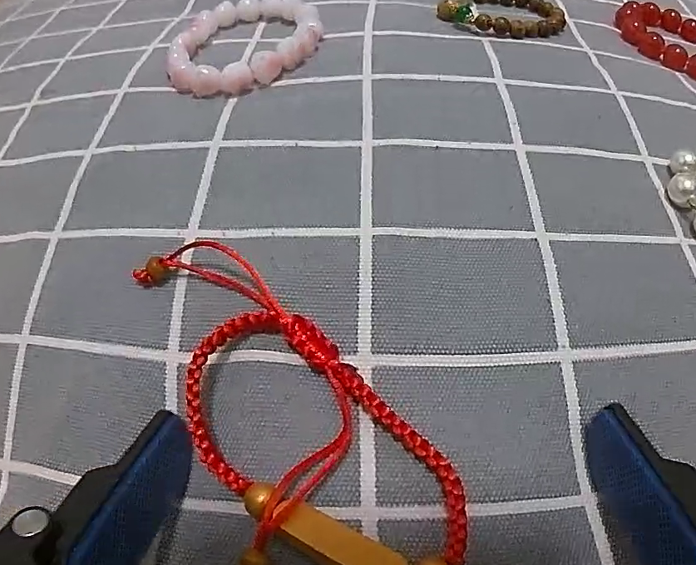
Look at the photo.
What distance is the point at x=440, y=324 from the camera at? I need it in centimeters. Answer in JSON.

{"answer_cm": 12.2}

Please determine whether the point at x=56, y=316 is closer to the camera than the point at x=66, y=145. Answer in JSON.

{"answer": true}

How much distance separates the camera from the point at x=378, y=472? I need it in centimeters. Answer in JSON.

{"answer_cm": 10.2}

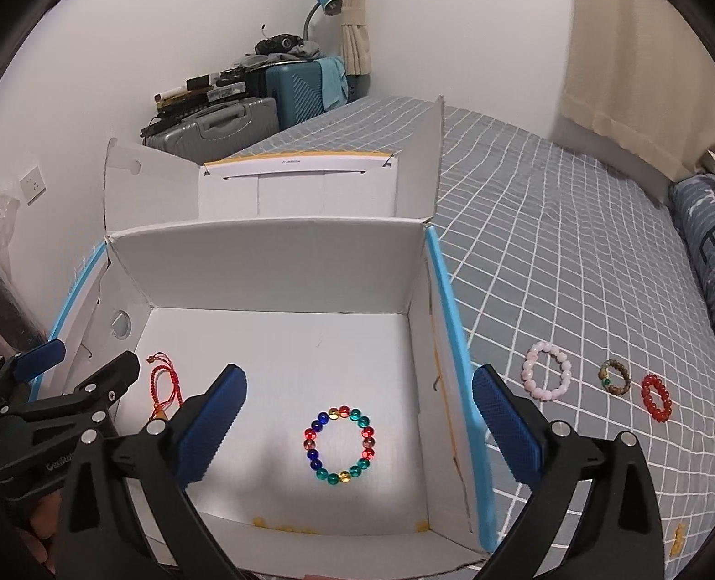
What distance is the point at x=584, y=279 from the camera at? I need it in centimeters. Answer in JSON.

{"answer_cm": 36.0}

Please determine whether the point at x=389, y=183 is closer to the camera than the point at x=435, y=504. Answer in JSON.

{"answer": false}

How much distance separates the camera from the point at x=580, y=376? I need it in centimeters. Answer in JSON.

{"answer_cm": 23.6}

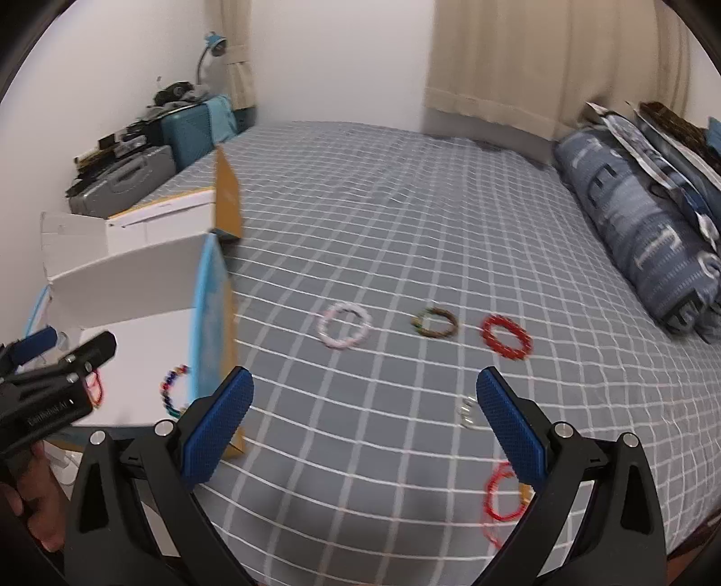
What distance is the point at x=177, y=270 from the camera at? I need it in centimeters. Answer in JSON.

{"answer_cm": 30.4}

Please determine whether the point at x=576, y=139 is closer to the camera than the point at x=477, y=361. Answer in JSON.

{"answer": false}

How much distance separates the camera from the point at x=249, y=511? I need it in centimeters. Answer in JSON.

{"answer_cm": 17.9}

